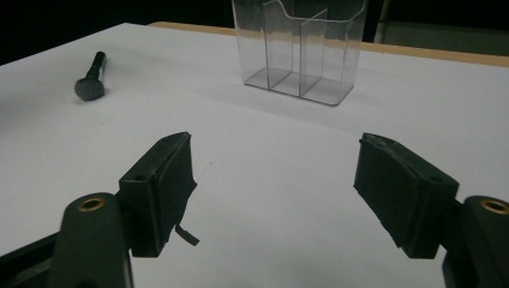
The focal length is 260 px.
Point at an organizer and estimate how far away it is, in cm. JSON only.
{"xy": [299, 35], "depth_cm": 24.7}
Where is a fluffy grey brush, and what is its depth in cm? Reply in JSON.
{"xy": [89, 87], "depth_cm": 33.2}
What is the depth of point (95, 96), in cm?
33.8
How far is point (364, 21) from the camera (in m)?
0.249
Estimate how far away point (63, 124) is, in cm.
29.8
